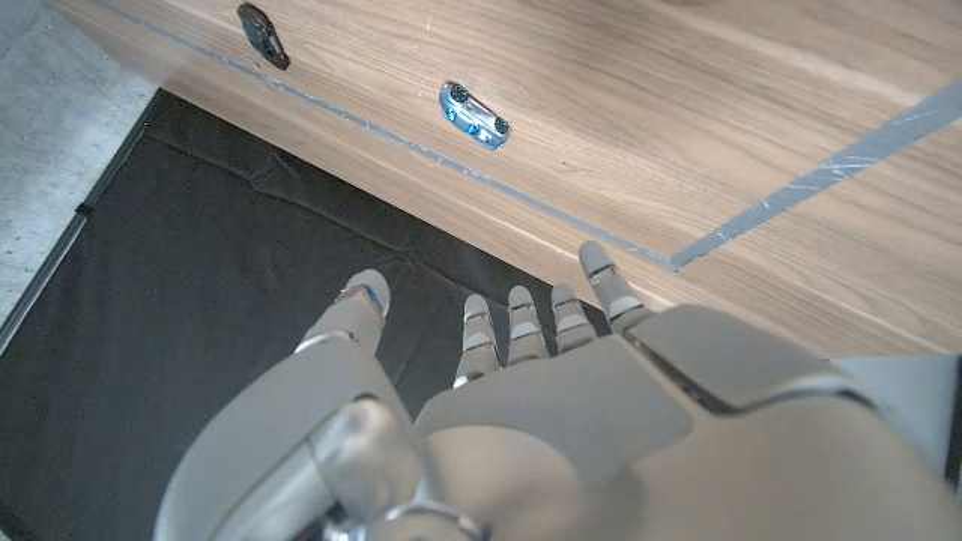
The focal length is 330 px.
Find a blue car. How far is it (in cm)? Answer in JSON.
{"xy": [469, 114], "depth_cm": 30.8}
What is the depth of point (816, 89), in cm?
17.4
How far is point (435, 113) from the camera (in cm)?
36.0
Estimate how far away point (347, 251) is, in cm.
73.0
